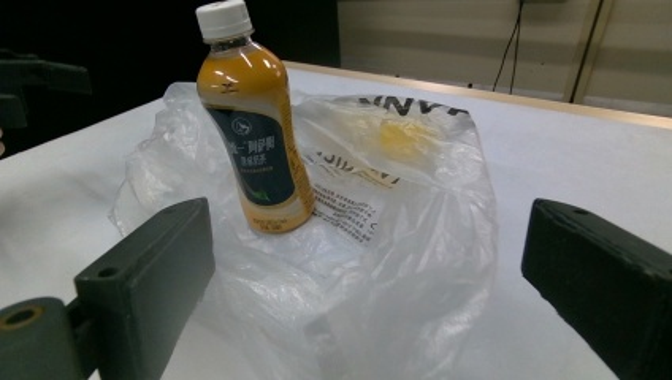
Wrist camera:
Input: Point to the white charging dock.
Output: I don't see the white charging dock anywhere in the frame.
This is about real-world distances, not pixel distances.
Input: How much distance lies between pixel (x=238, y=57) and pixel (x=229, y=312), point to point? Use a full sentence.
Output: The actual distance between pixel (x=238, y=57) and pixel (x=229, y=312) is close to 16 centimetres.
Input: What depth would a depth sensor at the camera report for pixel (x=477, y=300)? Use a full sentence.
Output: The camera is separated from pixel (x=477, y=300) by 21 centimetres.
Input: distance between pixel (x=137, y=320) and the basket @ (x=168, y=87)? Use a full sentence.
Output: I can't spot any basket.
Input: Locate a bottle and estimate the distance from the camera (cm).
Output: (x=254, y=125), 22 centimetres
